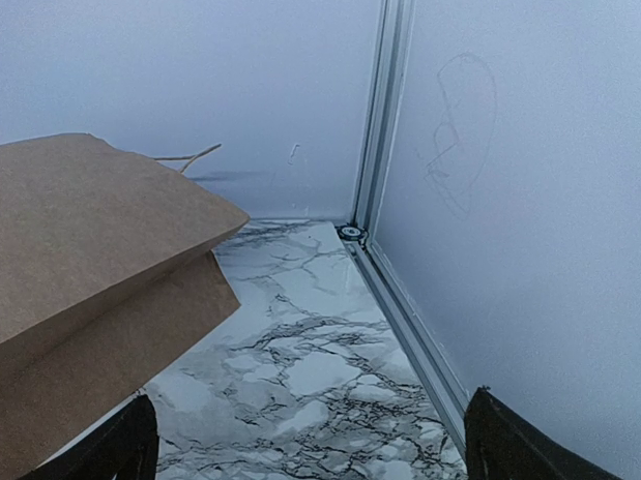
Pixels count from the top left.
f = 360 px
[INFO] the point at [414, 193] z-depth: 414 mm
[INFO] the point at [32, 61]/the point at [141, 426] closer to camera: the point at [141, 426]
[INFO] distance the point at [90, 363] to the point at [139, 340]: 42 mm
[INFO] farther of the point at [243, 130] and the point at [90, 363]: the point at [243, 130]
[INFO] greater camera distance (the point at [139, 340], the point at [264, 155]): the point at [264, 155]
